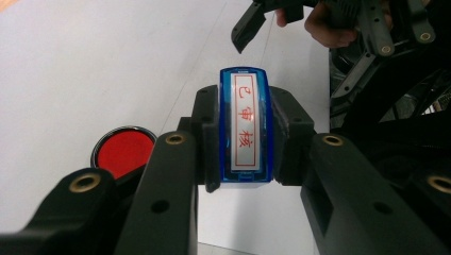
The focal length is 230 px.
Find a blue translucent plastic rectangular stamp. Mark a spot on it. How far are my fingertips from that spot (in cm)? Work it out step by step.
Where the fingertips would meet: at (235, 117), depth: about 10.8 cm
Blue translucent plastic rectangular stamp: at (245, 99), depth: about 10.3 cm
Ahead = object depth - fingertip depth = 10.3 - 10.8 = -0.5 cm
Right of the fingertips: about 0.4 cm
Down from the fingertips: about -0.8 cm
Straight-line distance = sqrt(ahead^2 + right^2 + down^2) = sqrt((-0.5)^2 + 0.4^2 + (-0.8)^2) = 1.0 cm
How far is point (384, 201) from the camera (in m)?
0.055
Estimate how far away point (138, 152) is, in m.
0.237
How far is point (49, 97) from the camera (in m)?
0.273
